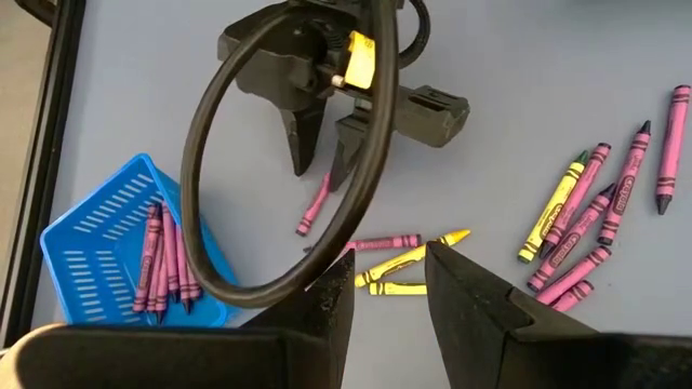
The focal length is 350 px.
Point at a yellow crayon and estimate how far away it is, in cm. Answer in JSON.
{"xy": [534, 241], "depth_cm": 23.6}
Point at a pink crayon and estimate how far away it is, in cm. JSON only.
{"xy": [640, 144], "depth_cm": 23.4}
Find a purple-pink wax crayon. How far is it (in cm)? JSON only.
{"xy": [577, 273], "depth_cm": 22.6}
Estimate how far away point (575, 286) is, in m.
0.227
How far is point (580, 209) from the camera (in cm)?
24.0
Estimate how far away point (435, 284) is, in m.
0.092
